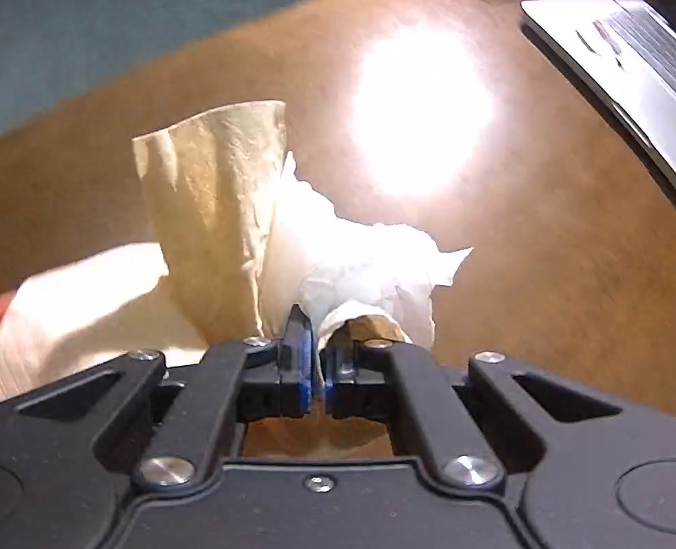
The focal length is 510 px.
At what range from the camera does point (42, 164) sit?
12.00 inches

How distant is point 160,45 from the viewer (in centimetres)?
150.1

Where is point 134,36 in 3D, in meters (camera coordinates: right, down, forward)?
(-0.697, -0.798, 1.515)

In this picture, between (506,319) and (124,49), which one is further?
(124,49)

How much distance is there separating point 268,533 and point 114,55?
1.75 meters

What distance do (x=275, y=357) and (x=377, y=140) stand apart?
0.860 ft

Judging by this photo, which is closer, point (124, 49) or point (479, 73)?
point (479, 73)

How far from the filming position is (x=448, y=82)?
380 millimetres

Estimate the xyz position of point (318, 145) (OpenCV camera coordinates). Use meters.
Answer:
(-0.013, -0.086, 0.335)

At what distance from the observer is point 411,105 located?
362mm

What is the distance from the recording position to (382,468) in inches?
2.50

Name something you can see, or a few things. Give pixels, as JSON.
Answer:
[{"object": "paper", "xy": [213, 204]}]

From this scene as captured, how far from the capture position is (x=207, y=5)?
1634mm

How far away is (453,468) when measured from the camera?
61 mm

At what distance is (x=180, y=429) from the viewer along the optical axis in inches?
2.72

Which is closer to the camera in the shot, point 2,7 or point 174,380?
point 174,380

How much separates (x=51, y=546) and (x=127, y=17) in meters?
1.94

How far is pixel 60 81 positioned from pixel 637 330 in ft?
5.47
